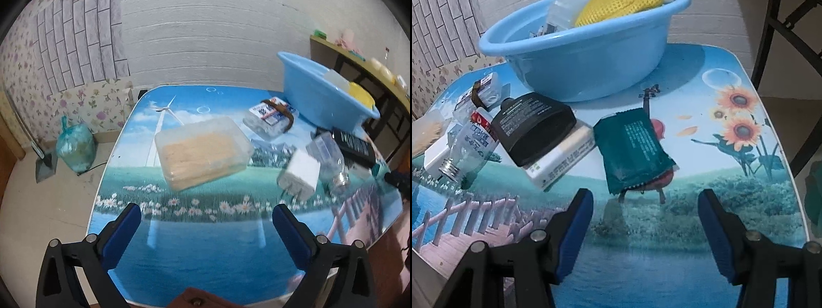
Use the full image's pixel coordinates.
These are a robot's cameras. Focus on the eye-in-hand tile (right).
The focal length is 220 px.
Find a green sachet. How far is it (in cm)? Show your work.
Location: (634, 155)
Opposite edges: (603, 159), (657, 138)
Apparent span = √((657 - 603)² + (159 - 138)²) = 58 px
Real span ≈ 4.7 cm
Distance from the camera = focal length × real span / apparent span = 220 × 4.7 / 58 = 17.8 cm
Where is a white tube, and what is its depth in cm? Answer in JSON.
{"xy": [563, 158], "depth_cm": 16.0}
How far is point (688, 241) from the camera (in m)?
0.13
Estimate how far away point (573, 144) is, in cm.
16.4
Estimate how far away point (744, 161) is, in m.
0.17
